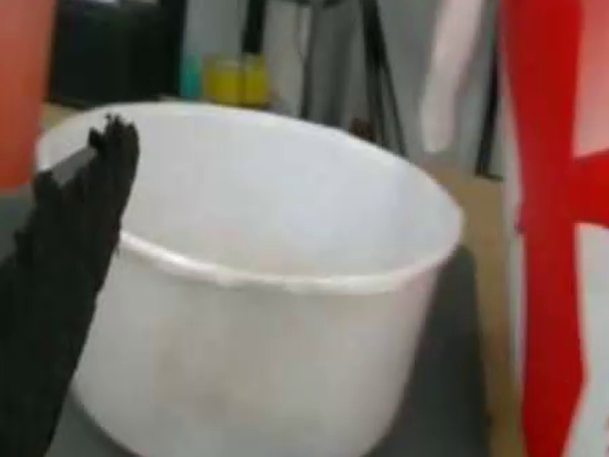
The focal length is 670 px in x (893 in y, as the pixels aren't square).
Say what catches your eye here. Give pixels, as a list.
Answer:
- white bowl (252, 289)

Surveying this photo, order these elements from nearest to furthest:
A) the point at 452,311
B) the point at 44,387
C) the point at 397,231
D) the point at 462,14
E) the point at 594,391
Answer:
the point at 44,387, the point at 594,391, the point at 462,14, the point at 397,231, the point at 452,311

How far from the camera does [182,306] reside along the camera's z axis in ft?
0.898

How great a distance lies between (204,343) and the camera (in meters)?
0.279

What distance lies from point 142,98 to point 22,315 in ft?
2.438

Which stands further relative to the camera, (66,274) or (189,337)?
(189,337)

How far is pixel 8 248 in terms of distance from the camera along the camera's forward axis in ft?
0.290

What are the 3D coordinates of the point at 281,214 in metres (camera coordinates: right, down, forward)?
(-0.015, -0.008, 0.467)

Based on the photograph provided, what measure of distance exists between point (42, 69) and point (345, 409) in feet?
0.962

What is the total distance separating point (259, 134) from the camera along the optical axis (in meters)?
0.469

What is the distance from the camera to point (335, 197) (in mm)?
454

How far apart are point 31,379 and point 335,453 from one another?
240mm

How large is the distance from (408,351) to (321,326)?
0.071 meters

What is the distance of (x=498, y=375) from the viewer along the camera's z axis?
0.458m

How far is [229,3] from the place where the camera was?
4.572 ft

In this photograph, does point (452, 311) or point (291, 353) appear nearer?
point (291, 353)

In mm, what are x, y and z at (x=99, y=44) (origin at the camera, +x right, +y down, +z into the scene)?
(-224, -153, 740)

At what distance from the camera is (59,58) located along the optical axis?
0.754 meters
